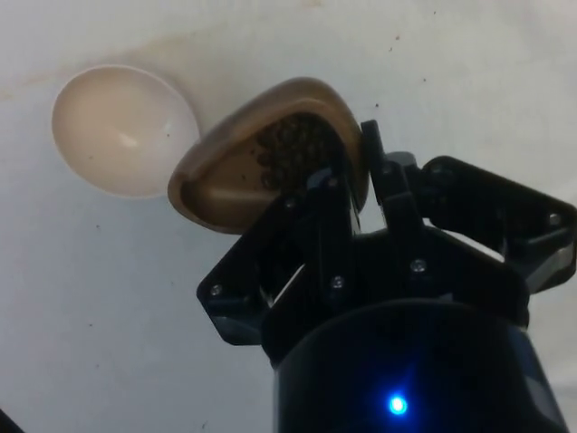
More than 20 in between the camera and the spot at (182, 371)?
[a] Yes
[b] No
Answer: [a] Yes
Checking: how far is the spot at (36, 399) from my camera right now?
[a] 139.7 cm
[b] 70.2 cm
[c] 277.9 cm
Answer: [b] 70.2 cm
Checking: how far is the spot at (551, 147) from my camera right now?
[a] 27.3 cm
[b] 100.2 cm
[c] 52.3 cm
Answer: [c] 52.3 cm
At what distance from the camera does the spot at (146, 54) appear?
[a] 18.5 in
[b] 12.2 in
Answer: [a] 18.5 in
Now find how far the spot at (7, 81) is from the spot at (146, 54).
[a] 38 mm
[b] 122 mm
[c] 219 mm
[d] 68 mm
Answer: [b] 122 mm
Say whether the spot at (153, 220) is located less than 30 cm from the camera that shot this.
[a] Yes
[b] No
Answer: [b] No
